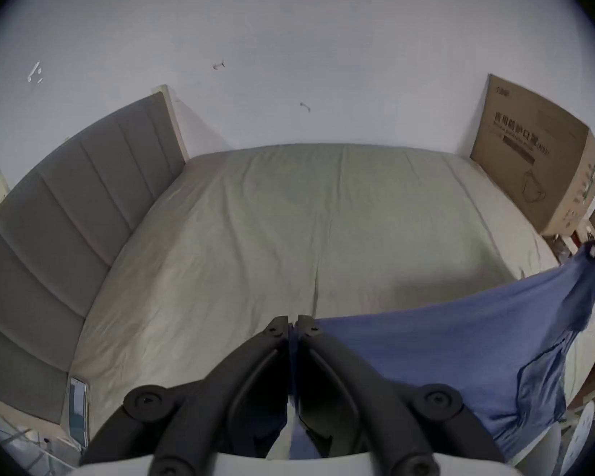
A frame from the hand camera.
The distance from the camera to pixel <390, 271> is 38.8 centimetres.
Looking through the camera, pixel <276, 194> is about 58.4 centimetres away.
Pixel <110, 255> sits 42.3 centimetres from the camera.
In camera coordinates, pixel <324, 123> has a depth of 78.5 centimetres.
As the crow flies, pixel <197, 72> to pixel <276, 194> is 64.5 centimetres.
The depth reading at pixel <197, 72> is 58.9 centimetres.
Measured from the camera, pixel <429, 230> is 45.7 centimetres away.
